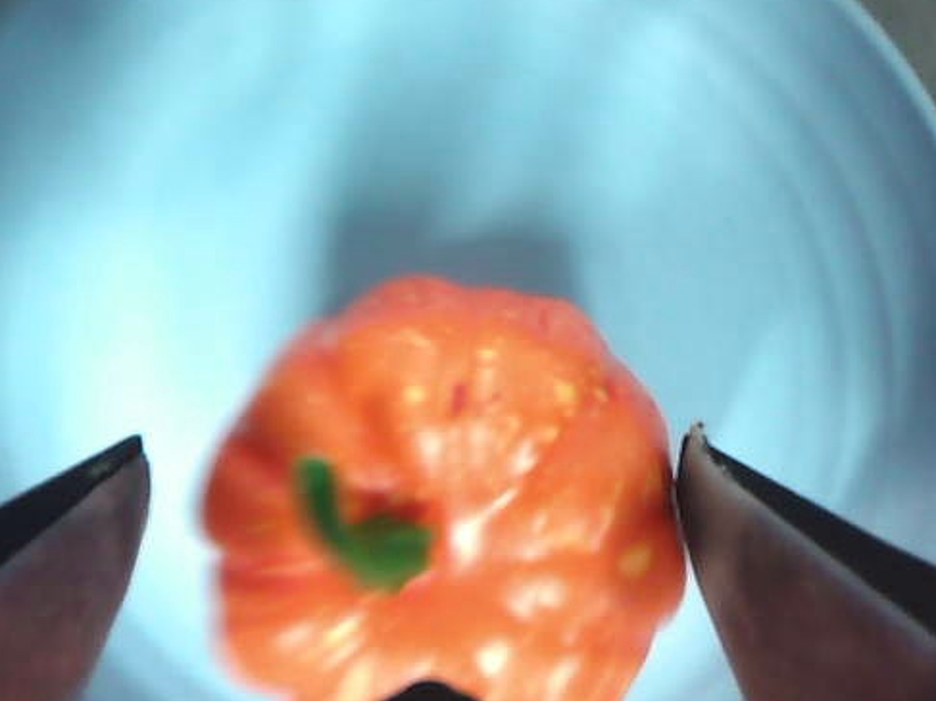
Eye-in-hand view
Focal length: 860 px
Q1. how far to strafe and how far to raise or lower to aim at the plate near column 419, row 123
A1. right 0.1cm, up 4.1cm

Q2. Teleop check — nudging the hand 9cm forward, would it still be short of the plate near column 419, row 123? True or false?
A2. false

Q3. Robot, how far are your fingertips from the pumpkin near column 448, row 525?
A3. 1.3cm

